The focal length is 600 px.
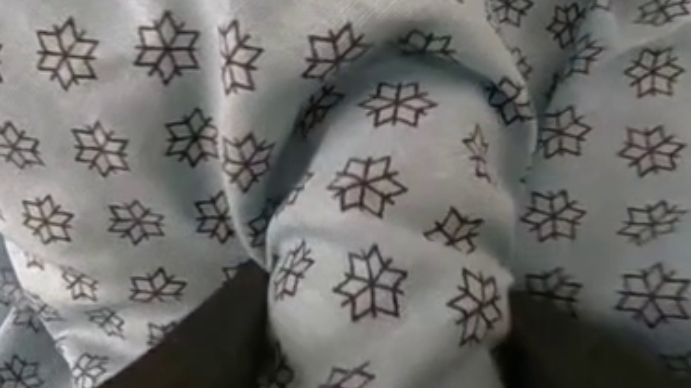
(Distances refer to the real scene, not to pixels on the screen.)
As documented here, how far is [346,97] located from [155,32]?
3.1 centimetres

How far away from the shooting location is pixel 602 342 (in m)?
0.077

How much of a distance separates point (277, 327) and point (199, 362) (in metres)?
0.015

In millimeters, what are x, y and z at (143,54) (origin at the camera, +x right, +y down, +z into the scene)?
(-32, -22, 93)

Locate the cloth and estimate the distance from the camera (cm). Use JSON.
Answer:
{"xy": [385, 297], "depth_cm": 7.7}

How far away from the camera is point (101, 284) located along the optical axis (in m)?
0.107

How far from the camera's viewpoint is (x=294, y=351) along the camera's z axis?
78mm

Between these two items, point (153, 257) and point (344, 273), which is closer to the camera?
point (344, 273)

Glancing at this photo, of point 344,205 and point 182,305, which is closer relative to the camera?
point 344,205

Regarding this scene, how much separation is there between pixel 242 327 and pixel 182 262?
0.032m

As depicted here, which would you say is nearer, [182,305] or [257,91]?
[257,91]

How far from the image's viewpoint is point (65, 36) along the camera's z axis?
94 millimetres

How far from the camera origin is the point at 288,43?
0.086 meters

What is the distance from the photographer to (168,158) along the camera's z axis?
0.099 m

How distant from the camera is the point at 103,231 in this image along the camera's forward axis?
0.103 metres

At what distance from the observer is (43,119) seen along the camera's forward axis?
0.098 metres

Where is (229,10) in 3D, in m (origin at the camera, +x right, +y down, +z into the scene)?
(-0.017, -0.027, 0.086)

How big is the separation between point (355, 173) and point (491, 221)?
0.020 metres
